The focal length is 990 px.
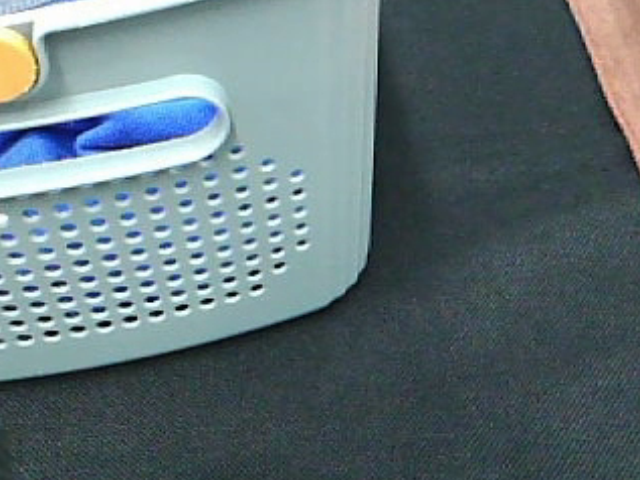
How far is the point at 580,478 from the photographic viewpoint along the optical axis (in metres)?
0.381

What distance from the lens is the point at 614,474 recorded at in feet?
1.252

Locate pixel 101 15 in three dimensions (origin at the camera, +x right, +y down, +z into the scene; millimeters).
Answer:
(-60, -62, 273)

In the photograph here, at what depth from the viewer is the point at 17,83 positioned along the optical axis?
0.914 ft

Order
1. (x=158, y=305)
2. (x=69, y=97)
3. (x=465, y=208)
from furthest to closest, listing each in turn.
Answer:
(x=465, y=208) → (x=158, y=305) → (x=69, y=97)

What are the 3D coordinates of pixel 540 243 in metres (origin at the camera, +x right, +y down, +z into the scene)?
(0.101, 0.001, 0.454)

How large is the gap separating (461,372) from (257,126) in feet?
0.486

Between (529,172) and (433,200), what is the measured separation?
5.1cm

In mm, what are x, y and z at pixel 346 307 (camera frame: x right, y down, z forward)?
(12, 30, 437)

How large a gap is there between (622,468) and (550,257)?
4.11 inches

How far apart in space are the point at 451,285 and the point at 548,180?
3.16 inches

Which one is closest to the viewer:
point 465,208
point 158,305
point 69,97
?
point 69,97

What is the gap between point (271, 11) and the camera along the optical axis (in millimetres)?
293

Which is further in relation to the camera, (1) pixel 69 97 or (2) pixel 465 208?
(2) pixel 465 208

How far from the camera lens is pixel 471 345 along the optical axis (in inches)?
16.58

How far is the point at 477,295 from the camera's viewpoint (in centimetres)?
43.8

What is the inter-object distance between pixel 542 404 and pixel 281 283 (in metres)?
0.116

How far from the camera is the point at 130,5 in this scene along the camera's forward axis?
0.274m

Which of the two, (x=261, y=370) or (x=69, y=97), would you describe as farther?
(x=261, y=370)

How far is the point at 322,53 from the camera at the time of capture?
1.037 ft

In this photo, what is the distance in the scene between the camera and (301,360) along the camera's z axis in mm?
421

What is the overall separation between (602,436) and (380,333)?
9.9 cm

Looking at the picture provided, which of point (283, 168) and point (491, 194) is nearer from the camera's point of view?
point (283, 168)
